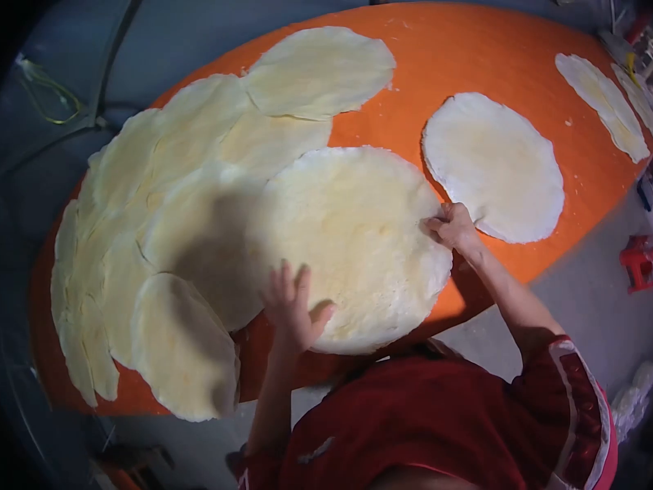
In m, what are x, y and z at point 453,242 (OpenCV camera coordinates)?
(0.191, -0.005, 0.345)

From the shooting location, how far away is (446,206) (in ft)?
1.229

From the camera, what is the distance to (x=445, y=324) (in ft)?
1.360

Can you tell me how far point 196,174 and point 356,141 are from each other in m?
0.369

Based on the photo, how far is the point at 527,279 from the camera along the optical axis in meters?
0.409

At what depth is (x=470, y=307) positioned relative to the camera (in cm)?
41.5

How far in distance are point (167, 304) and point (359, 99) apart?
62.8 cm

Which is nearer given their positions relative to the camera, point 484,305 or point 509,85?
point 484,305

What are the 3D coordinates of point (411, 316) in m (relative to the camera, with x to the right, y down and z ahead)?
(0.142, 0.122, 0.399)

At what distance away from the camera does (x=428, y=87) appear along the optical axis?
49.8 cm

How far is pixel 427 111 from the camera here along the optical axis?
0.487 metres

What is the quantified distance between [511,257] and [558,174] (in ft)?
0.868

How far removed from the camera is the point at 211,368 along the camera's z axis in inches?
17.32

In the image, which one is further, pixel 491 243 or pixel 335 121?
pixel 335 121

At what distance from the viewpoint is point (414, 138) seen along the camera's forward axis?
1.548 feet

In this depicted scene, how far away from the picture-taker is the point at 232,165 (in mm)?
503

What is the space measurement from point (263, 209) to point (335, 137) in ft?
0.684

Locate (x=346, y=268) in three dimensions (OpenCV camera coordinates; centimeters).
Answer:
(3.5, 4.1, 44.7)

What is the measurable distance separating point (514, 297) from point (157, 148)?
0.877 m

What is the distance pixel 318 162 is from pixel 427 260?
27.6 centimetres

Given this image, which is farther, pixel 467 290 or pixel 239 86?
pixel 239 86
